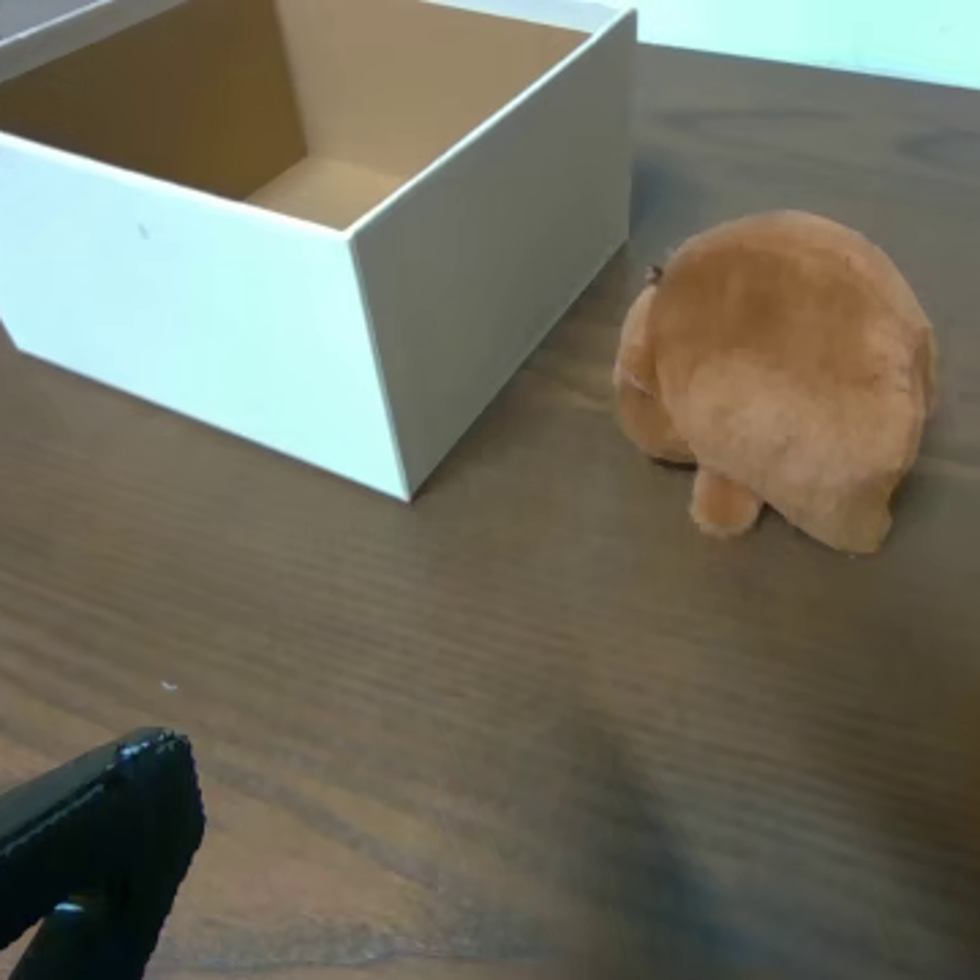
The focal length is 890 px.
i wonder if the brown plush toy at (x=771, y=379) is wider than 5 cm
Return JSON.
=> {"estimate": true}
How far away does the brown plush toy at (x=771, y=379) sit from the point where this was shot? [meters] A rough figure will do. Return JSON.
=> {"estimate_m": 0.25}
